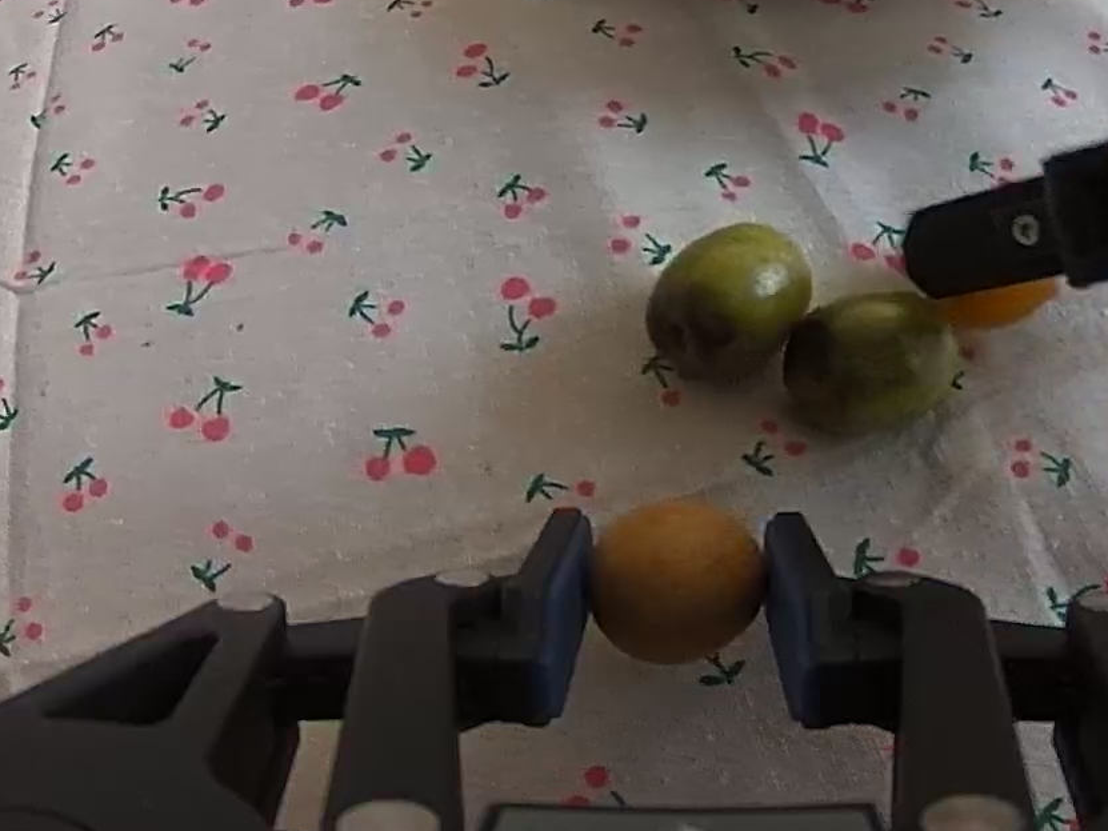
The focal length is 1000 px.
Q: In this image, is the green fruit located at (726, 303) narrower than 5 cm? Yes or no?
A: yes
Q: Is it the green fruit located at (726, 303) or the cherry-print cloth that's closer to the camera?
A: green fruit
